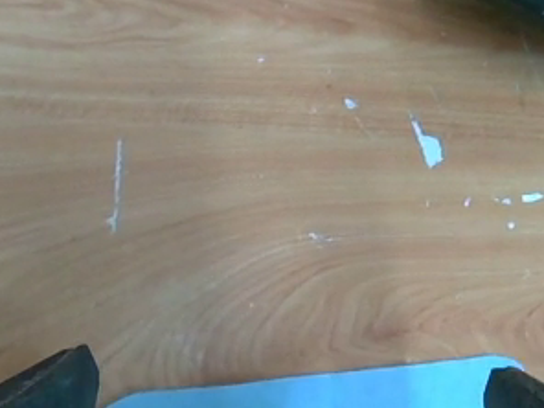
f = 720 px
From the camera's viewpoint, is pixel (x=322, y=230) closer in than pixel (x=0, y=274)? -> nope
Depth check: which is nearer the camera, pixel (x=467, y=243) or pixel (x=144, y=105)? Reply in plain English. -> Pretty sure it's pixel (x=144, y=105).
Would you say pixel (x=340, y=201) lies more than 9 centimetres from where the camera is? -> yep
